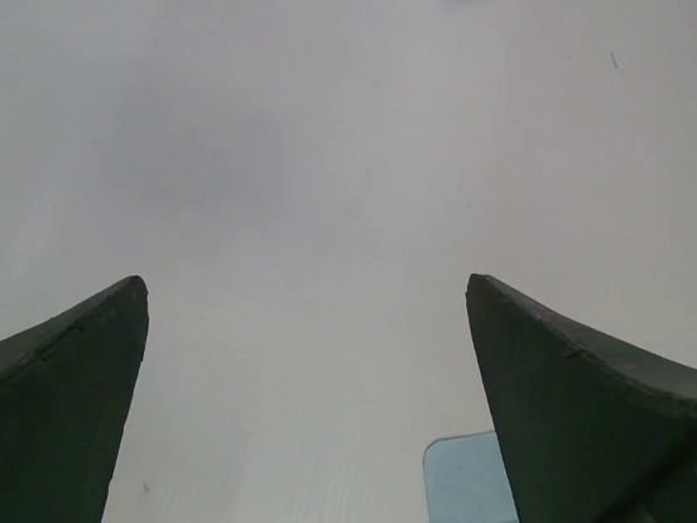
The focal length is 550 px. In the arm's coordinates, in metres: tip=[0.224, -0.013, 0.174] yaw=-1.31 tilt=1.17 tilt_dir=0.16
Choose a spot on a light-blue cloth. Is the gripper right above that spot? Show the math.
Light-blue cloth: pixel (469, 490)
Spot straight below the gripper: (241, 335)
Gap right in the picture ≈ 0.134 m
Gap up in the picture ≈ -0.088 m
Picture right, in the arm's axes = (cos(yaw), sin(yaw)) = (cos(-1.31), sin(-1.31)) = (0.258, -0.966)
Picture up, in the arm's axes = (-sin(yaw), cos(yaw)) = (0.966, 0.258)
Move = gap right × picture right + gap up × picture up = 0.134 × (0.258, -0.966) + (-0.088) × (0.966, 0.258) = (-0.050, -0.152) m
Target = tip + move = (0.224, -0.013) + (-0.050, -0.152) = (0.174, -0.165) m
Distance to move = √((-0.050)² + (-0.152)²) = 0.160 m
Lined up (within 0.02 m)? 0.160 ≥ 0.02, so no
